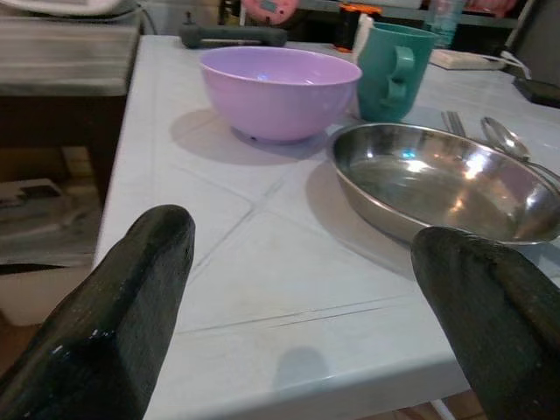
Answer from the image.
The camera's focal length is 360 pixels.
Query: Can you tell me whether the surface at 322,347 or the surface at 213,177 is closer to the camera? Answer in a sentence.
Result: Between the surface at 213,177 and the surface at 322,347, the nearer to the camera turns out to be the surface at 322,347.
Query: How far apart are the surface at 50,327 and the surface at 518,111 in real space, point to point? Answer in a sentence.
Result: The segment joining the surface at 50,327 and the surface at 518,111 has a length of 24.0 inches.
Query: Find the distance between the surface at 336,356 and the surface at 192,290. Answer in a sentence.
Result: The distance separating the surface at 336,356 and the surface at 192,290 is roughly 2.9 inches.
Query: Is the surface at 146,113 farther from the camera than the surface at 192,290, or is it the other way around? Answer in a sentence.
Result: Of the surface at 146,113 and the surface at 192,290, the one farther from the camera is the surface at 146,113.
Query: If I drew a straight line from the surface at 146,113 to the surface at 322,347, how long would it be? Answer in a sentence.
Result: Going straight from the surface at 146,113 to the surface at 322,347 covers 11.7 inches.
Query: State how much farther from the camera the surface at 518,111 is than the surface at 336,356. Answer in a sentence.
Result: Depth-wise, the surface at 518,111 exceeds the surface at 336,356 by 14.1 inches.
